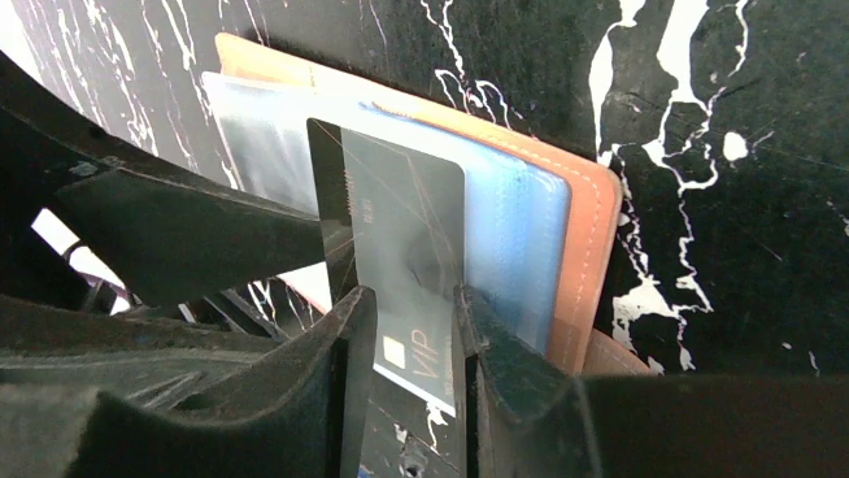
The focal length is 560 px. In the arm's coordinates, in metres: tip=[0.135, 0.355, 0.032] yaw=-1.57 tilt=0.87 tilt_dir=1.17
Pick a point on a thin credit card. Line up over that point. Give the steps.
Thin credit card: at (391, 190)
Where the gripper would land: (431, 286)
Offset right in the image ~ -0.014 m
Offset up in the image ~ 0.024 m
Image right, in the arm's axes = (cos(yaw), sin(yaw)) = (cos(-1.57), sin(-1.57)) = (0.001, -1.000)
Image up, in the arm's axes = (-sin(yaw), cos(yaw)) = (1.000, 0.001)
Move = offset right * image right + offset up * image up = -0.014 * (0.001, -1.000) + 0.024 * (1.000, 0.001) = (0.024, 0.014) m
New position = tip + move = (0.135, 0.355) + (0.024, 0.014) = (0.159, 0.369) m
Distance to move = sqrt(0.024**2 + 0.014**2) = 0.028 m
Lined up already (within 0.02 m)? 0.028 >= 0.02, so no
